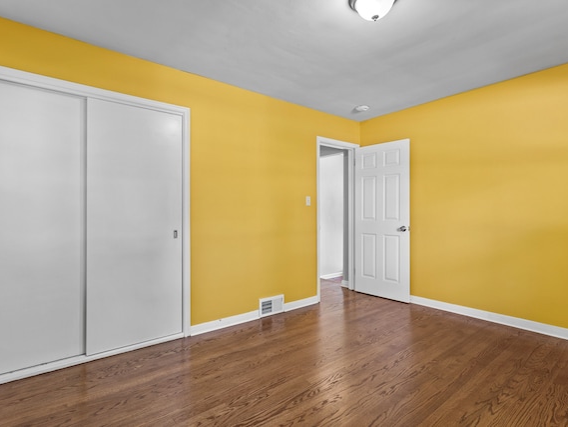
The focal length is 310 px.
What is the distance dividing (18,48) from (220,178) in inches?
72.6

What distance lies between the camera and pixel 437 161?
3.94 meters

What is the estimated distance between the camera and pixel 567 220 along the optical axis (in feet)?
9.88

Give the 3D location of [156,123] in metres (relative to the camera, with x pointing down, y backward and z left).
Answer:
(-0.83, -2.81, 1.19)

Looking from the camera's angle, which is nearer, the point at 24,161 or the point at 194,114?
the point at 24,161

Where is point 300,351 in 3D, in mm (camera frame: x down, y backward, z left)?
(1202, -2711, -143)

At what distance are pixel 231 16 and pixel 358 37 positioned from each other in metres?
0.99

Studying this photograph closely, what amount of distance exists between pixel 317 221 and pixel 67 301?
2.90 m

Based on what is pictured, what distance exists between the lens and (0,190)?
82.8 inches

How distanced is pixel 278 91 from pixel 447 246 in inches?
108

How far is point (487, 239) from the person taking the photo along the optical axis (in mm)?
3523

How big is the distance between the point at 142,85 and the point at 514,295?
166 inches

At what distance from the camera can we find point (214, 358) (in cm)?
256

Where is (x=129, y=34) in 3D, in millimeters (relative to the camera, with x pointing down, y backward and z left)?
(-1381, -2338, 1198)

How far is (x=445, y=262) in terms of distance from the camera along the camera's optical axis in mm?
3877

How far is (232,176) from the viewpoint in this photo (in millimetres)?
3331

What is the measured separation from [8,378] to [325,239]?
505cm

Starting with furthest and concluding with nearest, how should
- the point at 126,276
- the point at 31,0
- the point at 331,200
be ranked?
the point at 331,200 → the point at 126,276 → the point at 31,0

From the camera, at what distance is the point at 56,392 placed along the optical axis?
6.65ft

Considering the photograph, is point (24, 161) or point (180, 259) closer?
point (24, 161)

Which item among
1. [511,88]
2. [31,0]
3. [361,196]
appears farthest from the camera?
[361,196]

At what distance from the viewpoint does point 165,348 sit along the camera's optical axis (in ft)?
8.95
